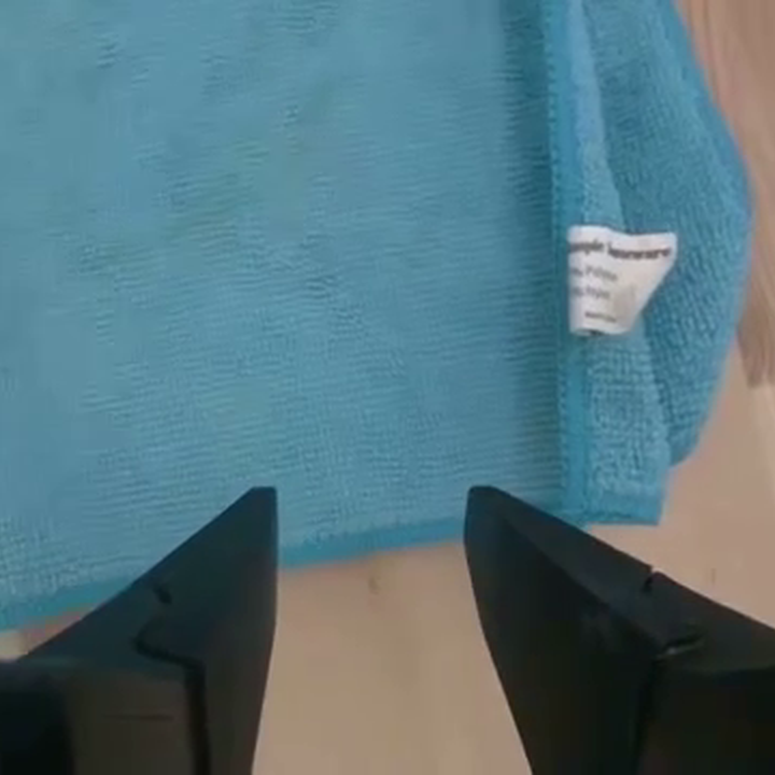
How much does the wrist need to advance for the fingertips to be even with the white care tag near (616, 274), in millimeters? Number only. 54
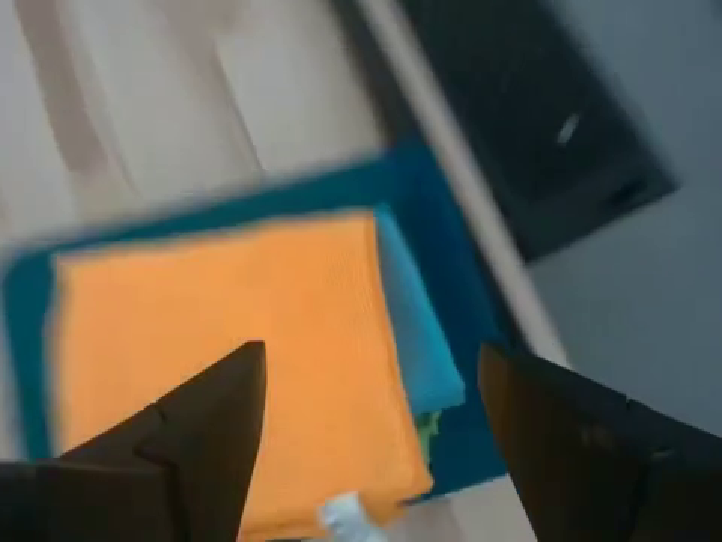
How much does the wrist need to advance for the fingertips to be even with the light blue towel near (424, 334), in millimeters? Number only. 108
